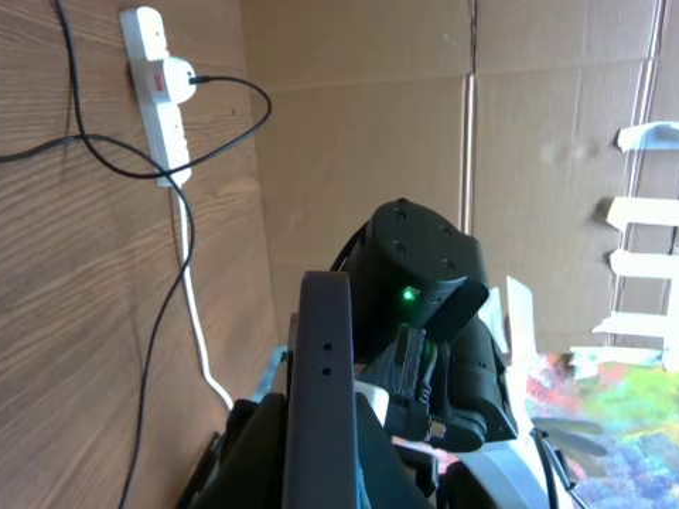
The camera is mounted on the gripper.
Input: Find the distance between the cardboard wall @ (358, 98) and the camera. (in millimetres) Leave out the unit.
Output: 925
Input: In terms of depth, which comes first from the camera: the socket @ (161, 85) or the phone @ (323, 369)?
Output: phone
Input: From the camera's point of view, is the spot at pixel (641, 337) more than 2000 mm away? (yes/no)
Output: No
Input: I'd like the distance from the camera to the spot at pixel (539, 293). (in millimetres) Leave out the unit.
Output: 1008
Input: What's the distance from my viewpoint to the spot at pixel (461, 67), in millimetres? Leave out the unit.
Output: 885
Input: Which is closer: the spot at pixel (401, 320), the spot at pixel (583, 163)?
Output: spot at pixel (401, 320)
